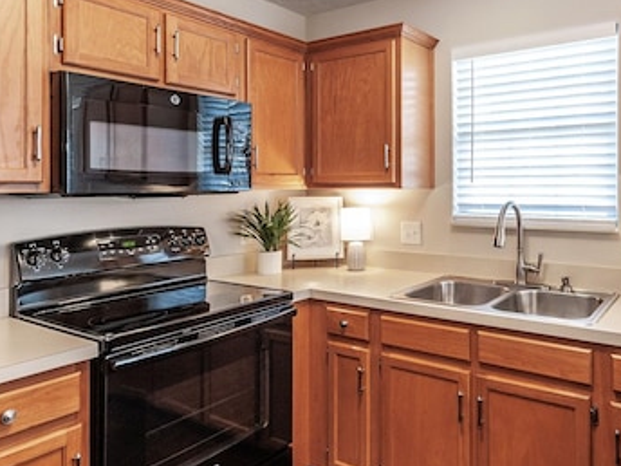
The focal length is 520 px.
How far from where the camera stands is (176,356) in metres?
1.95

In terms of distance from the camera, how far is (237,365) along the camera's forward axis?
2.18 m

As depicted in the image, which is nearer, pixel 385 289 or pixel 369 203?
pixel 385 289

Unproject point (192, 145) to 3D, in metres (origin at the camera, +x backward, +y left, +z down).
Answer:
(-2.33, 0.48, -0.38)

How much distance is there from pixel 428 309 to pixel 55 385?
124 centimetres

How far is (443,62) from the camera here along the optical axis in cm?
267

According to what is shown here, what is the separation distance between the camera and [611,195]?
7.01 ft

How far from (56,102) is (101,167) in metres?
0.26

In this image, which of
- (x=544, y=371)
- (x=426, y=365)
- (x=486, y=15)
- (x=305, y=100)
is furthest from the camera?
(x=305, y=100)

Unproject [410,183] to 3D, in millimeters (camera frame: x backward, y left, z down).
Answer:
(-2608, -522, -255)

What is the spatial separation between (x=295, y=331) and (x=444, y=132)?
1270mm

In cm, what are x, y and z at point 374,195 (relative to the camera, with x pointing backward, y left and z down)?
(-302, -39, -22)

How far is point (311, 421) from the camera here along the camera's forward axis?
2529 millimetres

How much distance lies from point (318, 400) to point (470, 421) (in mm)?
769

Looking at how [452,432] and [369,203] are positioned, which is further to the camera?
[369,203]

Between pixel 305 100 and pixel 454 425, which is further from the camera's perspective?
pixel 305 100

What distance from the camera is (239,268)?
3011mm

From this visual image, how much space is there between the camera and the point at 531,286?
229 centimetres

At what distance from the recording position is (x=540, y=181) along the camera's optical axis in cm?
236

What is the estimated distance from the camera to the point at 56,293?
89.3 inches

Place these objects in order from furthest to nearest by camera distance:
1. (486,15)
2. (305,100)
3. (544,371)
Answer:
(305,100) → (486,15) → (544,371)

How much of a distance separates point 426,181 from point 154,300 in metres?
1.41

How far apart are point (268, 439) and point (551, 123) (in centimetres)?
189
